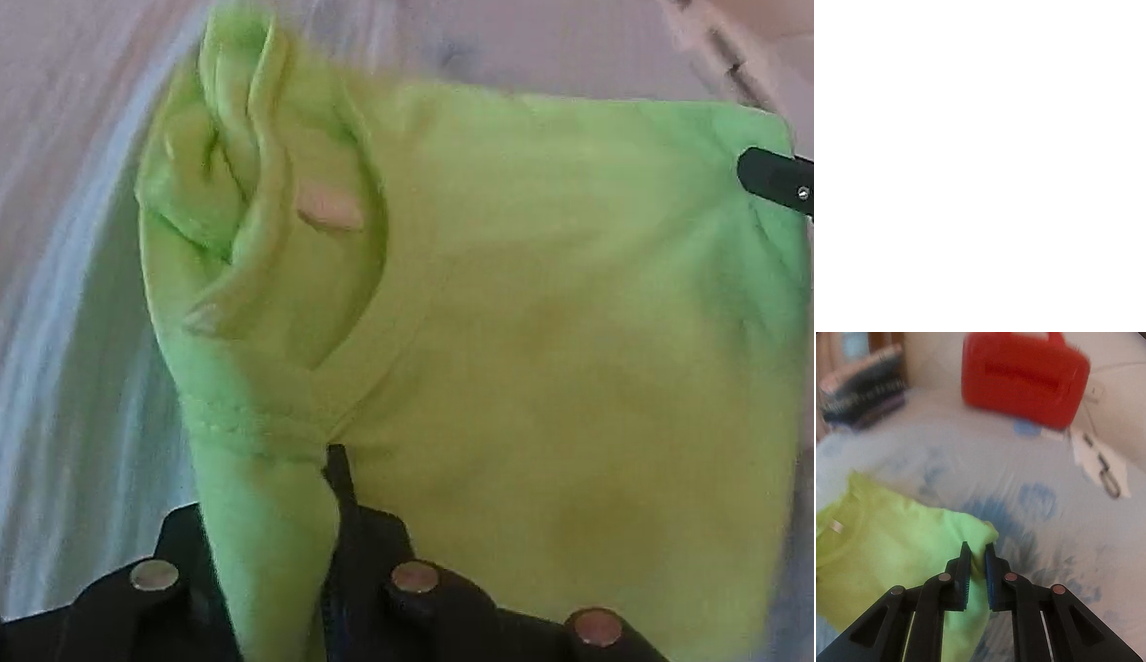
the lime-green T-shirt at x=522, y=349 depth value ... 6.7 in
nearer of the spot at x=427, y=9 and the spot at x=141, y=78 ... the spot at x=141, y=78
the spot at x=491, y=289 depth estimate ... 6.8 in
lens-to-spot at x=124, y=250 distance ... 7.6 in
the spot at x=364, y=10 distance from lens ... 12.2 in
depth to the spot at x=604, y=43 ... 16.1 in
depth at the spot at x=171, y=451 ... 6.8 in
